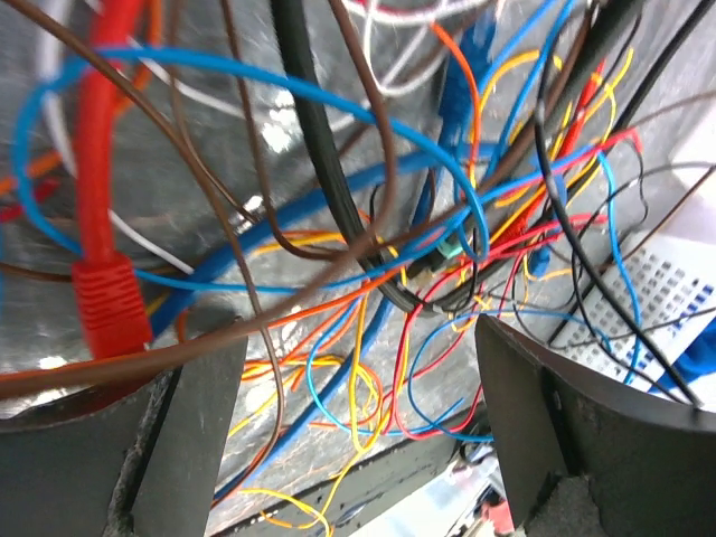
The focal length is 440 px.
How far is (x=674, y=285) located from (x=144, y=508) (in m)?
0.485

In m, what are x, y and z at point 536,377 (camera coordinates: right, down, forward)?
(0.037, 0.023, 0.095)

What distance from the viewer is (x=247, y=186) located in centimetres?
11.8

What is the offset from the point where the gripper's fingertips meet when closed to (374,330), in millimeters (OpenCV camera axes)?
(6, 9, 52)

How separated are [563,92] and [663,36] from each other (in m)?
0.216

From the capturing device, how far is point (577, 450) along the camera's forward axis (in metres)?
0.077

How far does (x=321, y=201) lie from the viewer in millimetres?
122

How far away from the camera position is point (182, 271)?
11.9cm

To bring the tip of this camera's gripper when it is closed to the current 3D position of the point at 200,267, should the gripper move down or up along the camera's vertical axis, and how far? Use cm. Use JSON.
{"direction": "up", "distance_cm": 1.9}

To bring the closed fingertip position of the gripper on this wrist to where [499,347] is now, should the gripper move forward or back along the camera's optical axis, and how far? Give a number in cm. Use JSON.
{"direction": "back", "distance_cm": 2.9}

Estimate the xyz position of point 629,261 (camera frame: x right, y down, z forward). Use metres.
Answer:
(0.280, -0.010, 0.460)

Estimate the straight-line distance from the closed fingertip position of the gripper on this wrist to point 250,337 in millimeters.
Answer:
41

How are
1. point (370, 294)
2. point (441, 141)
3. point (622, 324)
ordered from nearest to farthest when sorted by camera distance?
point (441, 141) → point (370, 294) → point (622, 324)

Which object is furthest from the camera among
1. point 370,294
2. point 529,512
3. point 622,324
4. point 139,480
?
point 622,324

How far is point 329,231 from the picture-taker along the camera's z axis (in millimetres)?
138

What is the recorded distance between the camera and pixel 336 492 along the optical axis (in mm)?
318

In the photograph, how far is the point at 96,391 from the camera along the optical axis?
0.084m

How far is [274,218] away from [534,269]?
21.8 cm

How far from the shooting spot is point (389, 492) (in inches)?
16.23

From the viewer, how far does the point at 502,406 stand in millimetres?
118

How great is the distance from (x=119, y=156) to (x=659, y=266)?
0.491 meters

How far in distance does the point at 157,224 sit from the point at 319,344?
0.290 feet

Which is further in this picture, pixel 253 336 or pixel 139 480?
pixel 253 336

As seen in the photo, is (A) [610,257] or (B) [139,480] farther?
(A) [610,257]

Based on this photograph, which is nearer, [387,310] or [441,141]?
[441,141]

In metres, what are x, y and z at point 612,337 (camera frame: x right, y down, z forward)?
(0.259, 0.070, 0.453)

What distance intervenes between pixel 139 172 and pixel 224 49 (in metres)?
0.033
